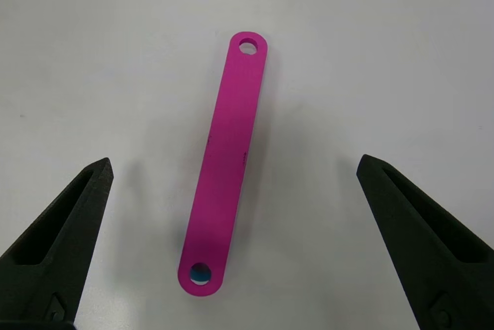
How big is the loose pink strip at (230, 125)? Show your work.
Real span: about 13.1 cm
Edge pixels: (196, 295), (249, 32)
Span in pixels = sqrt((249 - 196)^2 + (295 - 32)^2) = 268 px
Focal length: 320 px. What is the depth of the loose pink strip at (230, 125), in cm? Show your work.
Depth = focal length * real span / span in pixels = 320 * 13.1 / 268 = 15.6 cm
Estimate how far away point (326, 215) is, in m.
0.16
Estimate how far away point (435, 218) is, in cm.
9.2
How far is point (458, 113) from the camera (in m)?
0.18
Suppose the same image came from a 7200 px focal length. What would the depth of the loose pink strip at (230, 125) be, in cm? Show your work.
Depth = focal length * real span / span in pixels = 7200 * 13.1 / 268 = 351.9 cm
